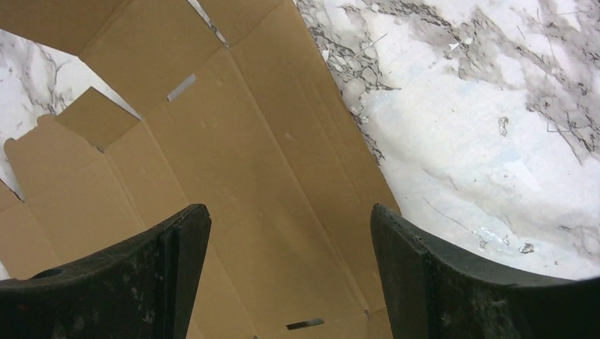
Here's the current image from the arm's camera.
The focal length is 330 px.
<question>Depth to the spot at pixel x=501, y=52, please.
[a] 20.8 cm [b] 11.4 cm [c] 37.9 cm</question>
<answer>a</answer>
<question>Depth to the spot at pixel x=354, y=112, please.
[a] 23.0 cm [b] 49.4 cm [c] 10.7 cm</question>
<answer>a</answer>
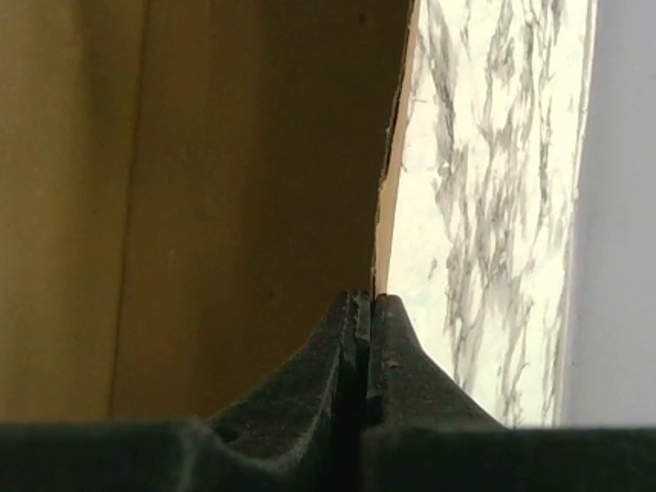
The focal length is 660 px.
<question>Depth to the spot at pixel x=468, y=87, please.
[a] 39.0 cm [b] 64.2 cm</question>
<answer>a</answer>
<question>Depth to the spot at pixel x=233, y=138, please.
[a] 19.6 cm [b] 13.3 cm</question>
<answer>a</answer>
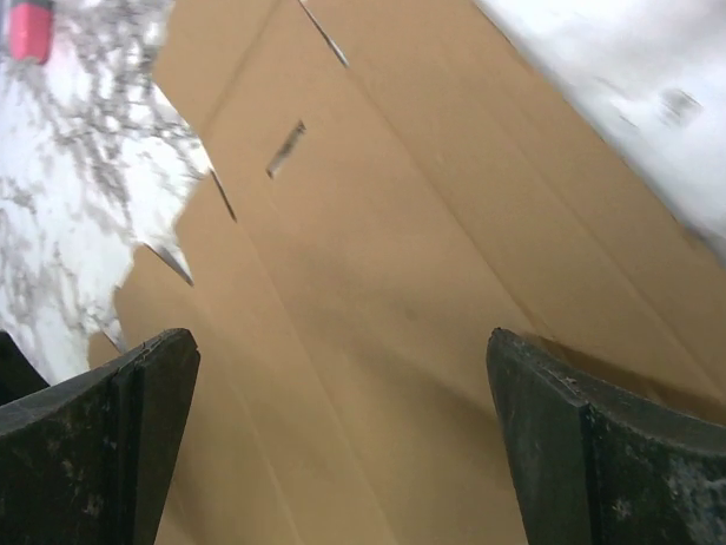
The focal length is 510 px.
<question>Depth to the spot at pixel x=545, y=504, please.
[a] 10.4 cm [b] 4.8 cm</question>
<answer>a</answer>
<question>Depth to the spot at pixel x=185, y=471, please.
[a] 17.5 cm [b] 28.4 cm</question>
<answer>b</answer>
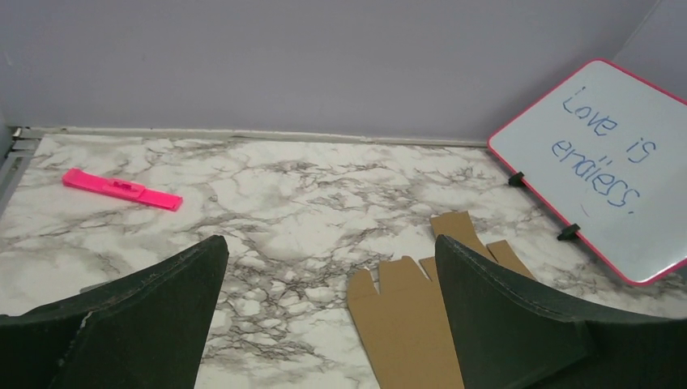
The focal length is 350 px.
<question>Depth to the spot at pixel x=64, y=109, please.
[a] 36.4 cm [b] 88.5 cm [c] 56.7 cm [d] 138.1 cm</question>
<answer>c</answer>
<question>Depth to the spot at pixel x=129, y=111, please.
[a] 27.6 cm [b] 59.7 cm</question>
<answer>b</answer>
